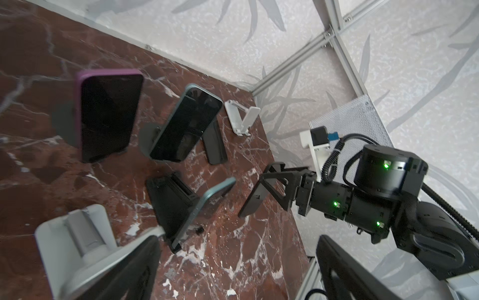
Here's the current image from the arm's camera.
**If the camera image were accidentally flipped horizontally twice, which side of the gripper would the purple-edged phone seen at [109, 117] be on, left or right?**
left

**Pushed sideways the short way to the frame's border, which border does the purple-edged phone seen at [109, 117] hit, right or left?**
left

